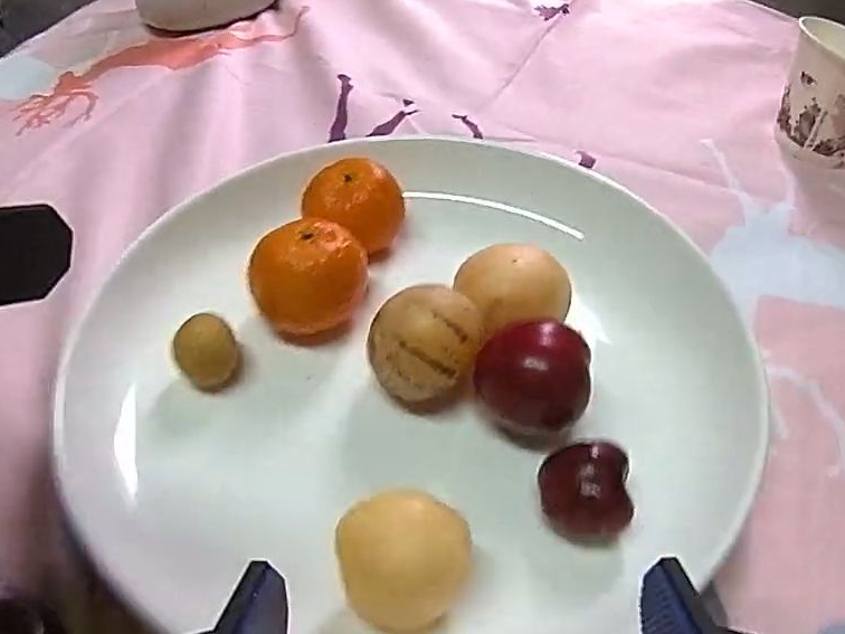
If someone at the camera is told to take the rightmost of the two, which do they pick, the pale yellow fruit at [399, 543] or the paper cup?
the paper cup

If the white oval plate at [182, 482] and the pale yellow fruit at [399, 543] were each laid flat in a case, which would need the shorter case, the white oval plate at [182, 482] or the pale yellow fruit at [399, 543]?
the pale yellow fruit

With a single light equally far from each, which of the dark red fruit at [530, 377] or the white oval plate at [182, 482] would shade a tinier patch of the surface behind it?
the dark red fruit

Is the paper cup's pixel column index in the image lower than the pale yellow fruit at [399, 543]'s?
no

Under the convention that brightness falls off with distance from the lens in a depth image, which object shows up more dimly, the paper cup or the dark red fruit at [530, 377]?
the paper cup

